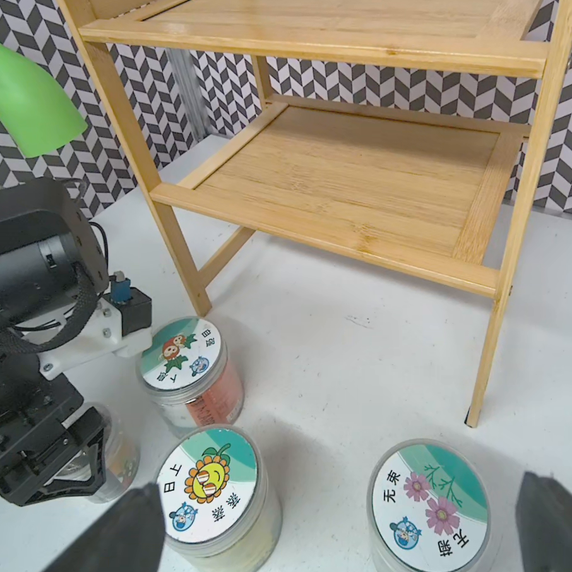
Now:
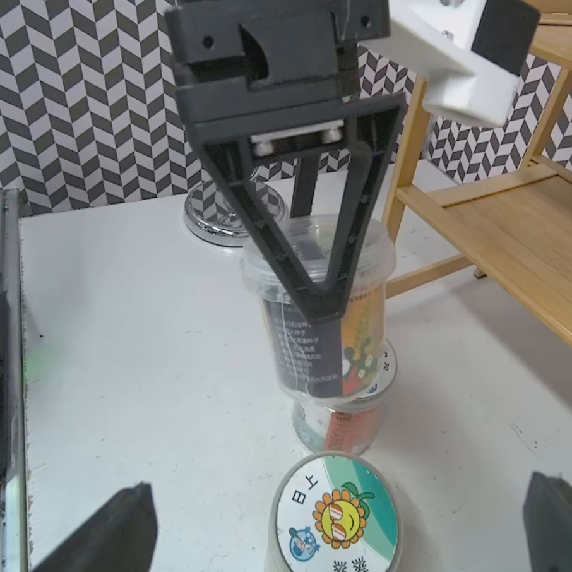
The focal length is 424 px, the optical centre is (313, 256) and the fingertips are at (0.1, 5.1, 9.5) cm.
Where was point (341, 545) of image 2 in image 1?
[214, 496]
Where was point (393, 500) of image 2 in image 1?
[246, 437]
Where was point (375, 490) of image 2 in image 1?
[230, 439]
